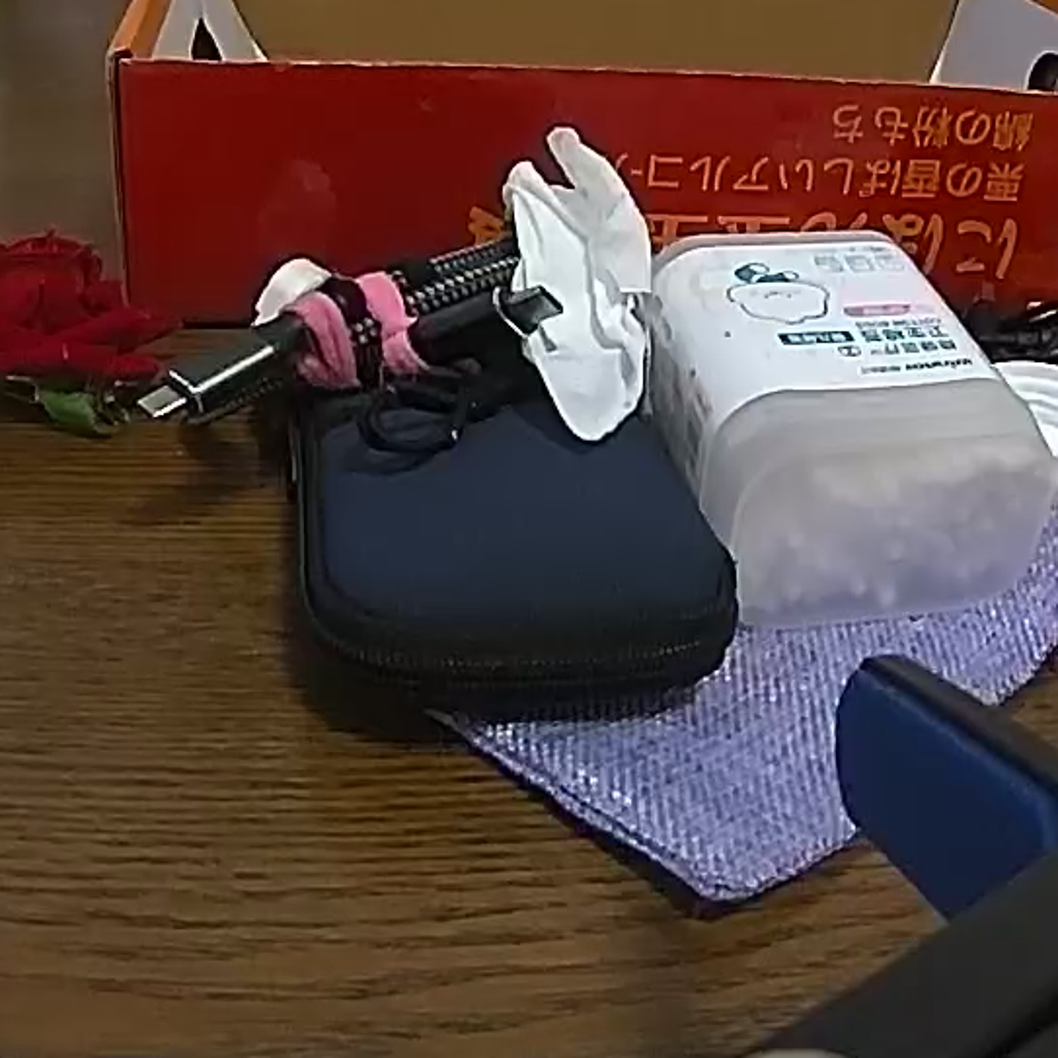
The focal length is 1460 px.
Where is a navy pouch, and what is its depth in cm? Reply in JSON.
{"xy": [523, 558], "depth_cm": 23.1}
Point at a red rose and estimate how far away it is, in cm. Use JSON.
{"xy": [36, 302], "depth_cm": 31.9}
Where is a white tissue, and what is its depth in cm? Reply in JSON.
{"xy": [577, 232], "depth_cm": 28.8}
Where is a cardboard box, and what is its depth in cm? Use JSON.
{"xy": [316, 92], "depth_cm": 34.6}
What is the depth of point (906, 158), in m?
0.356
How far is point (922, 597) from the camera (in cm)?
25.3
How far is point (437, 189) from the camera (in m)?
0.357
